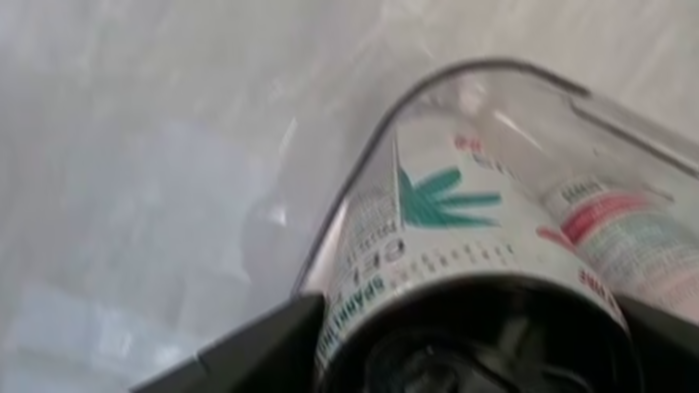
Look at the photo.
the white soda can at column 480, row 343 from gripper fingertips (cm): 2.7
